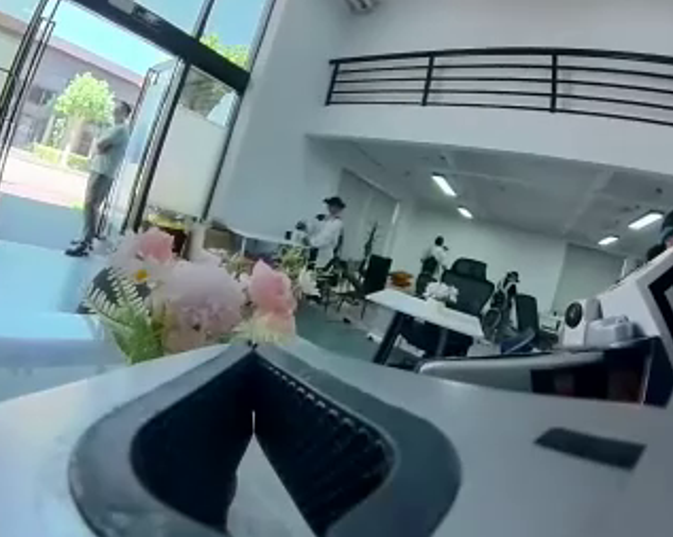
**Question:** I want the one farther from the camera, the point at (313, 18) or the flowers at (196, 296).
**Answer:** the point at (313, 18)

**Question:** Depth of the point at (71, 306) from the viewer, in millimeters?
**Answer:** 1852 millimeters

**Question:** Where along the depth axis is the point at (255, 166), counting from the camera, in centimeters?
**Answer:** 393.7 centimeters

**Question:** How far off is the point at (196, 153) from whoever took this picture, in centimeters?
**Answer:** 348.1 centimeters

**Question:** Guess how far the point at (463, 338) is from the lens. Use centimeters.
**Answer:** 276.4 centimeters

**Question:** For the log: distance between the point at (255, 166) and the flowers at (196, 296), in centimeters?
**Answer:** 403.5 centimeters

